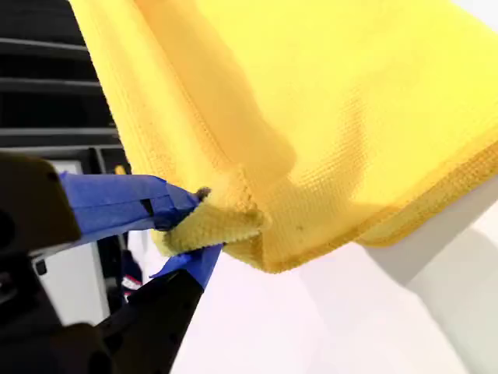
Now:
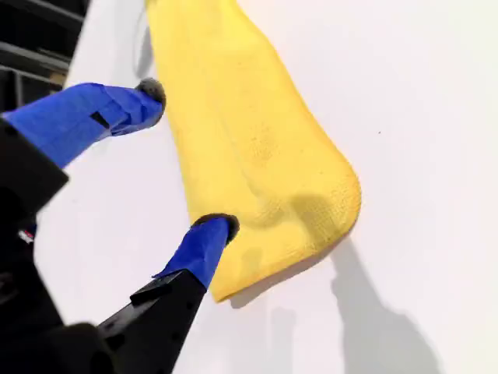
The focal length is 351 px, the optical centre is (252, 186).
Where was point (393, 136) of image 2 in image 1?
out of view
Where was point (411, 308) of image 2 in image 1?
out of view
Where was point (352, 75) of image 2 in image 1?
out of view
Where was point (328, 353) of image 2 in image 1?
out of view
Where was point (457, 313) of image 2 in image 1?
out of view
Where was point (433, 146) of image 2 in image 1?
out of view
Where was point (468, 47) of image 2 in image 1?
out of view
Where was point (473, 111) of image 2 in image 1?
out of view
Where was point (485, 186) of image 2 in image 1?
out of view
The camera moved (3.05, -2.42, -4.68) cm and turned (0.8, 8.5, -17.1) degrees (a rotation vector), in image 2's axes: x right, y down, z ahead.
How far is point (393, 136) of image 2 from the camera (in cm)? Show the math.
In image 1: out of view, so can't triangulate
Depth: about 18.4 cm
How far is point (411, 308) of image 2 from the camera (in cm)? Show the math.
In image 1: out of view, so can't triangulate
Depth: about 17.2 cm
